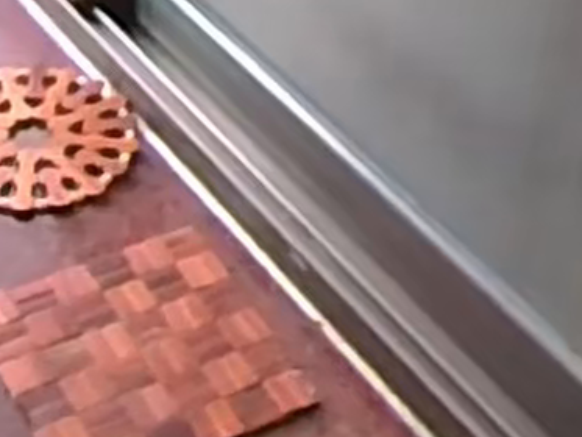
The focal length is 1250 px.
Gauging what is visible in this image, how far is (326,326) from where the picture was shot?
0.847 meters

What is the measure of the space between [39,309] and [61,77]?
0.245 metres

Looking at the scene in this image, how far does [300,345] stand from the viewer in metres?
0.835

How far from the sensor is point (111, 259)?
0.877 metres

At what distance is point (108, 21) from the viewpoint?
1.034 m

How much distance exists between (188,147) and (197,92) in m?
0.057

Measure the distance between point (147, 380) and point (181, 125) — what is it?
24.3 cm

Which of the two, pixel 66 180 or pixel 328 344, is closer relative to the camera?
pixel 328 344

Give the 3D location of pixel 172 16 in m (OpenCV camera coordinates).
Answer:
(-0.096, -0.164, 1.006)

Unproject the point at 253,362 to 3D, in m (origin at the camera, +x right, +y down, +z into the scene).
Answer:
(-0.025, 0.094, 0.818)

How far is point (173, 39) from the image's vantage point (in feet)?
3.323

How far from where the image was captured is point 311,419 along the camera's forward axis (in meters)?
0.792

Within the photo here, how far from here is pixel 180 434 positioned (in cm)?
77.3

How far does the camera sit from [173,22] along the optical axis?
3.304 ft

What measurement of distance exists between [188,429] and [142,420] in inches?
1.14

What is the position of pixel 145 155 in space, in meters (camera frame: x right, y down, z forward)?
(-0.112, -0.048, 0.954)

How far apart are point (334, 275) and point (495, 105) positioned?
186mm

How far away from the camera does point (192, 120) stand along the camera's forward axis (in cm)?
97.1

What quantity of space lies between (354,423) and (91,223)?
0.249m
